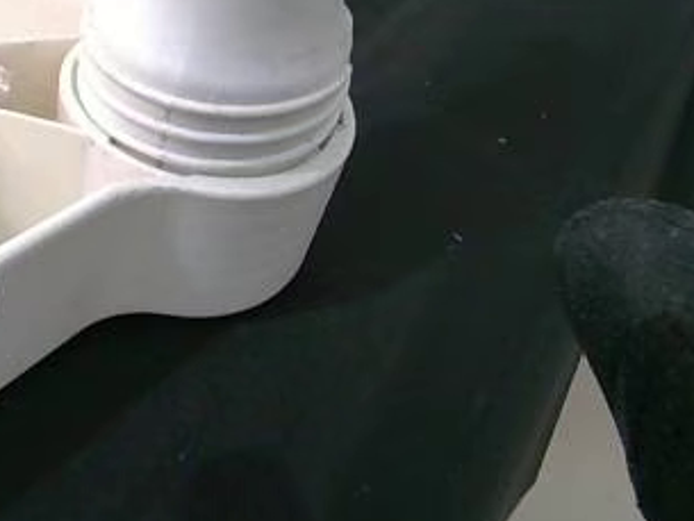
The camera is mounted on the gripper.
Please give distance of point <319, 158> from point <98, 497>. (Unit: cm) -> 7.8 centimeters
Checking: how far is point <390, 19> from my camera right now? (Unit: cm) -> 31.7 centimeters
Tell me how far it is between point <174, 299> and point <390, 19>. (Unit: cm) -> 15.9 centimeters
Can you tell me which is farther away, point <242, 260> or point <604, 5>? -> Point <604, 5>
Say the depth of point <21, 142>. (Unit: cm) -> 17.6 centimeters
